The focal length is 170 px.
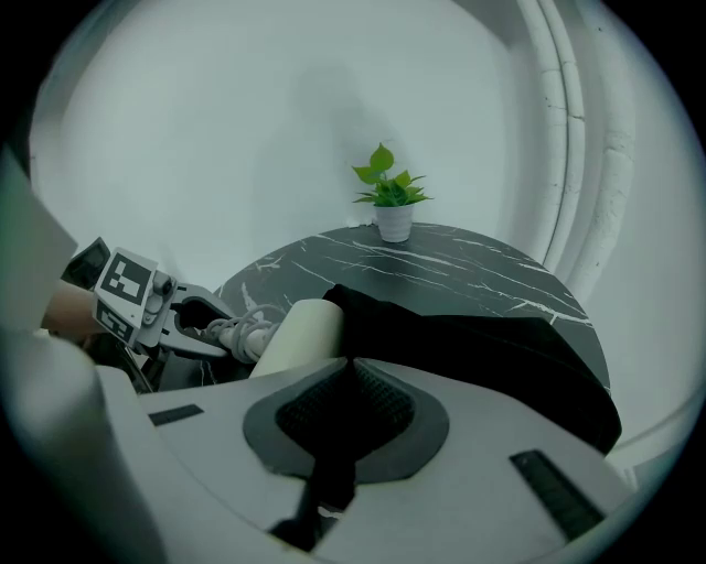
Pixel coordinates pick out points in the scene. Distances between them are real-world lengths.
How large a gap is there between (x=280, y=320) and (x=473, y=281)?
0.334 metres

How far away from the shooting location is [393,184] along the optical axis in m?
0.350

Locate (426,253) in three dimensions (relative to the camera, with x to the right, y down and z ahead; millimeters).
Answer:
(166, -59, 359)

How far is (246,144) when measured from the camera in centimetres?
41.9

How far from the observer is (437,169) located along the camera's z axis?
501 mm

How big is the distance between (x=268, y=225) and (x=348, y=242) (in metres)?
0.347

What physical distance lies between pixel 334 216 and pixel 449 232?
0.395 metres

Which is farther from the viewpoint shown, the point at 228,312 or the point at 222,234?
the point at 222,234

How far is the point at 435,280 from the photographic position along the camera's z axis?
0.277 metres

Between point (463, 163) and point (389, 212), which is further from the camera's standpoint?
point (463, 163)

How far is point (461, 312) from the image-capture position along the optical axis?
208 mm

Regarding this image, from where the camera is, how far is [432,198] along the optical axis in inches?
22.14

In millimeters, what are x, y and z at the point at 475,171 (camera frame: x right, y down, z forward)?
(478, -425, 494)

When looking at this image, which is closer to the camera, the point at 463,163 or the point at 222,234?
the point at 463,163

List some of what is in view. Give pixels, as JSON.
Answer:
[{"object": "bag", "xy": [475, 343]}]

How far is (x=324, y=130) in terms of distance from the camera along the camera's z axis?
0.426 m

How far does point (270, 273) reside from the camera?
40.1 cm

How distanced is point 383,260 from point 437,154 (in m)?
0.477
